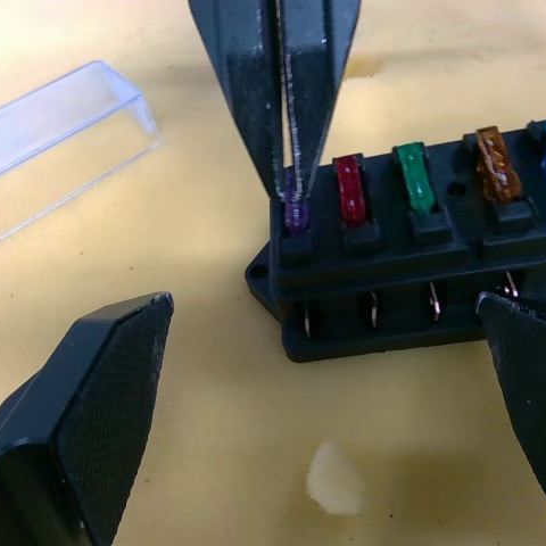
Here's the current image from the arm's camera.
For a two-finger grasp, how wide is the pale crumb at (334, 484)?
1.4 centimeters

